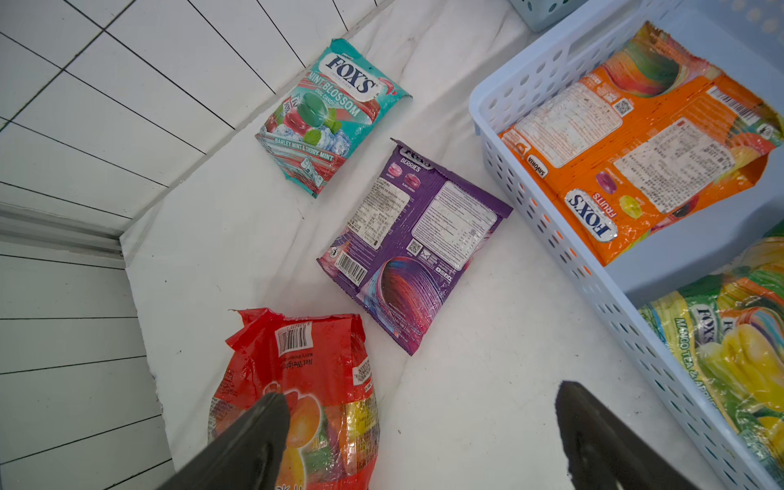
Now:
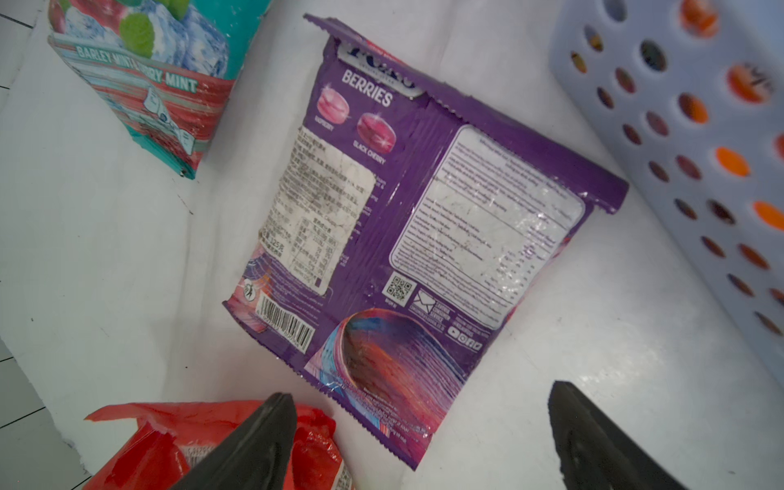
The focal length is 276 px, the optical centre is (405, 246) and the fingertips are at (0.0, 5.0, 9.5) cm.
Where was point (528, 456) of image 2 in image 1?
[475, 356]
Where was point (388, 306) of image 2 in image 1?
[408, 255]
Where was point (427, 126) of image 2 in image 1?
[433, 180]
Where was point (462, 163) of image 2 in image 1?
[446, 194]
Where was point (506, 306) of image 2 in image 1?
[463, 258]
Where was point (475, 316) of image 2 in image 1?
[449, 261]
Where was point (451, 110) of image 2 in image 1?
[443, 174]
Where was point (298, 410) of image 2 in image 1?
[351, 314]
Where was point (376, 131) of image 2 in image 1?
[412, 180]
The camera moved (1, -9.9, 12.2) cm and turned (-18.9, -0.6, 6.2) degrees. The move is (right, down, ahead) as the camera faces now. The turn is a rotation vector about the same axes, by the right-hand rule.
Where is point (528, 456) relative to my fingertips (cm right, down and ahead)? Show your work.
In image 1: (475, 356)
Lens distortion: small
With the camera's turn undone = (475, 356) rotated by (18.9, 0.6, -6.2) degrees = (479, 252)
Disparity in y = 252 - 456 = -204 px
Pixels from centre = 252 - 246 = 6 px
Depth = (focal length * move down - pixels from centre * move ahead) / disparity = (276 * (-9.9) - 6 * 12.2) / (-204) = (-2732.4 - 73.2) / (-204) = -2805.6 / (-204) = 13.8 cm
Right of the camera ~ 6.1 cm
Down from the camera ~ 9.9 cm
Offset = (right, down, depth) - fingertips = (6.1, 9.9, 13.8) - (0.0, 5.0, 9.5) = (6.1, 4.9, 4.3) cm
Is that point where the fingertips would close? no
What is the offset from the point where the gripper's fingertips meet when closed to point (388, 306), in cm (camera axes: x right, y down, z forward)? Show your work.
In image 1: (408, 255)
Lens distortion: small
With the camera's turn undone = (408, 255) rotated by (18.9, 0.6, -6.2) degrees = (407, 161)
Disparity in y = 161 - 306 = -145 px
Pixels from centre = 161 - 246 = -85 px
Depth = (focal length * move down - pixels from centre * move ahead) / disparity = (276 * (-9.9) - (-85) * 12.2) / (-145) = (-2732.4 - (-1037)) / (-145) = -1695.4 / (-145) = 11.7 cm
Right of the camera = (x - centre x) * depth / focal length = (388 - 405) * 11.7 / 276 = -0.7 cm
Down from the camera = (y - centre y) * depth / focal length = (306 - 246) * 11.7 / 276 = 2.5 cm
Offset = (right, down, depth) - fingertips = (-0.7, 2.5, 11.7) - (0.0, 5.0, 9.5) = (-0.7, -2.5, 2.2) cm
Is that point where the fingertips would close? no
